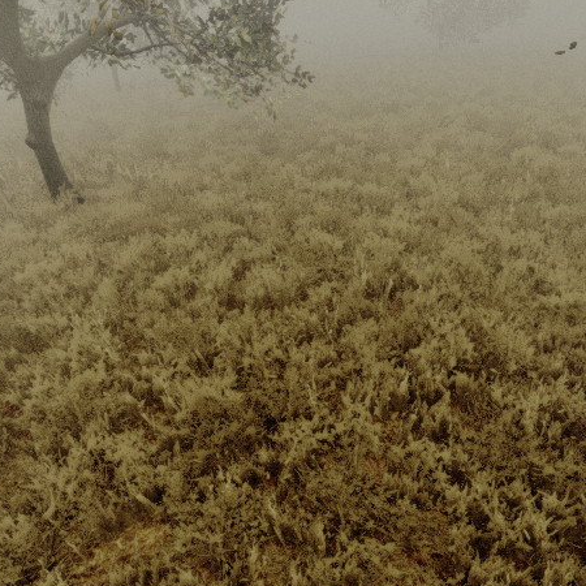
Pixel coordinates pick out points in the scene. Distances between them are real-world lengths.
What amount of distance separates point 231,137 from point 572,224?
9.04 meters

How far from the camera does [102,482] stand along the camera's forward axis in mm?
3350

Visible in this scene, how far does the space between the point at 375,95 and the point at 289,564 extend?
17.2 m

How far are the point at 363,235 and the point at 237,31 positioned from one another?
518 centimetres

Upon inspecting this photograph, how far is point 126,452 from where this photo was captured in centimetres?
349

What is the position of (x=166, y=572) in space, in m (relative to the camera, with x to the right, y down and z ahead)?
(-0.90, 2.00, 2.97)

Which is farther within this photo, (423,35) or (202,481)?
(423,35)

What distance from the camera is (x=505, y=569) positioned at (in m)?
2.47

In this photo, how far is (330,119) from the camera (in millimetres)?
13822

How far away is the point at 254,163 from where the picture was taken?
10.6 m

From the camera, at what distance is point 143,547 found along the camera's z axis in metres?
3.17

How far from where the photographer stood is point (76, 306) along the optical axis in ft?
18.7

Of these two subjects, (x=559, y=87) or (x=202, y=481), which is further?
(x=559, y=87)

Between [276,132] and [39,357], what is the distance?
32.1 feet

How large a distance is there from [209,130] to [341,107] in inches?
212

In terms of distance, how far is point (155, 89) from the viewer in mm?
23190

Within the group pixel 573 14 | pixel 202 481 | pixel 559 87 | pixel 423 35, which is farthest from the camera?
pixel 573 14

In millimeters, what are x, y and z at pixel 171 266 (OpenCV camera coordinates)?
(-1758, -383, 6209)

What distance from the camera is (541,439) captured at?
336 centimetres

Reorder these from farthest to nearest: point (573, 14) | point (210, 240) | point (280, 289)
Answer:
1. point (573, 14)
2. point (210, 240)
3. point (280, 289)

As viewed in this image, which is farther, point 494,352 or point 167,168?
point 167,168

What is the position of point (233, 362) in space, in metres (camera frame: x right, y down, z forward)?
(-0.62, 0.75, 4.46)

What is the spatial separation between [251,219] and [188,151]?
185 inches
